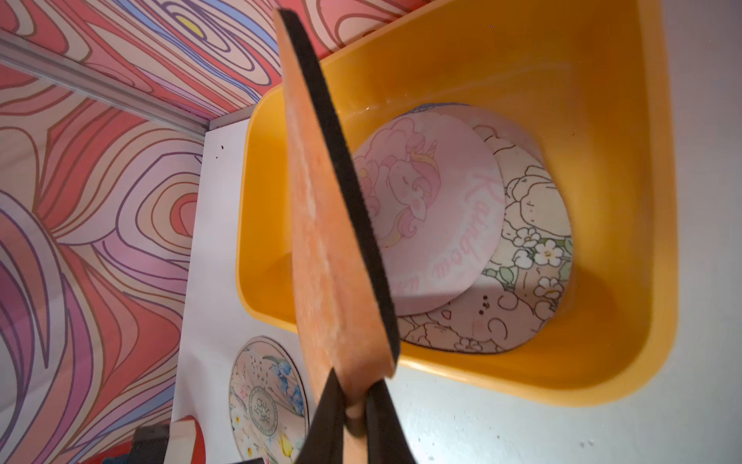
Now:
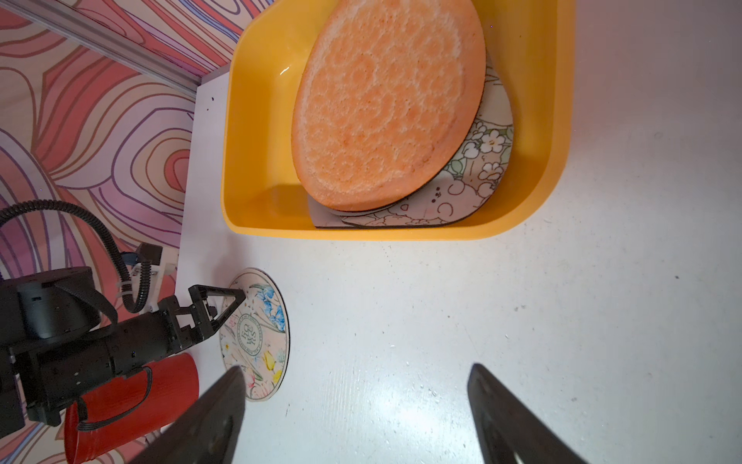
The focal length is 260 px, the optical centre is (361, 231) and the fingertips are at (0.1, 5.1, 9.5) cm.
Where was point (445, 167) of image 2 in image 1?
[492, 273]
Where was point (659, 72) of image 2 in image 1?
out of view
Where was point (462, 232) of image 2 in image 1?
[536, 392]
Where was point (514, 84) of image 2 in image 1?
[567, 190]
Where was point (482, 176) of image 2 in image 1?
[538, 293]
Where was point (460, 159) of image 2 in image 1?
[511, 267]
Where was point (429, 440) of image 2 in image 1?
out of view
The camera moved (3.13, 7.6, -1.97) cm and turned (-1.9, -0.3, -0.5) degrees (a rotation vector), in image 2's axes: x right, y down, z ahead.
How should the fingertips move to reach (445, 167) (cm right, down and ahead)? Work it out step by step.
In image 1: (492, 273)
Lens distortion: small
With the camera's turn undone = (492, 273) rotated by (1.9, 0.3, 0.5) degrees = (493, 265)
Parallax in y = 265 - 167 = 98 px
Pixels from centre = 265 - 231 = 34 px
Depth = (focal length · move down - pixels from centre · move ahead) / parallax = (260 · 7.6 - 34 · (-1.97)) / 98 = (1976 - (-66.98)) / 98 = 2042.98 / 98 = 20.8 cm
Right of the camera ≈ 6.8 cm
Down from the camera ≈ -4.8 cm
From the fingertips = (right, down, depth) - fingertips = (6.8, -4.8, 20.8) - (0.1, 5.1, 9.5) = (6.7, -9.9, 11.3) cm
Between the fingers? no
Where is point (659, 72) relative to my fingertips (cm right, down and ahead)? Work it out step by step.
In image 1: out of view, so can't triangulate
Depth by eye ≈ 16.9 cm
Right of the camera ≈ 19.4 cm
Down from the camera ≈ -9.7 cm
From the fingertips = (right, down, depth) - fingertips = (19.4, -9.7, 16.9) - (0.1, 5.1, 9.5) = (19.3, -14.8, 7.4) cm
Between the fingers? no
